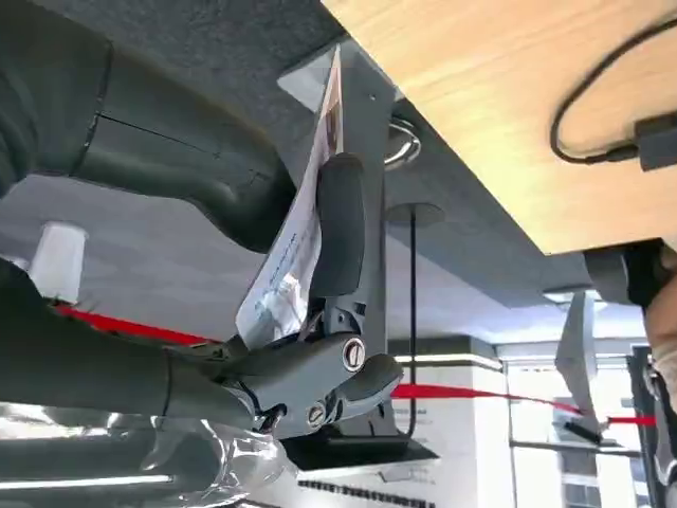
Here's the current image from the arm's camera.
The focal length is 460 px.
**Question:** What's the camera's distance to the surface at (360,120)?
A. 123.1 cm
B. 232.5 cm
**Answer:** A

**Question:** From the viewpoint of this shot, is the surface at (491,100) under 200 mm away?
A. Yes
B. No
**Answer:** B

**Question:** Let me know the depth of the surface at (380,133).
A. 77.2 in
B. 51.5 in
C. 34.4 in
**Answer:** B

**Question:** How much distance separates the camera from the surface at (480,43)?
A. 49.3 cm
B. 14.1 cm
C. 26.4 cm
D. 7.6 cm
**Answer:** C

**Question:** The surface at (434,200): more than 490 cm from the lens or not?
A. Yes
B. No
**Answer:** B

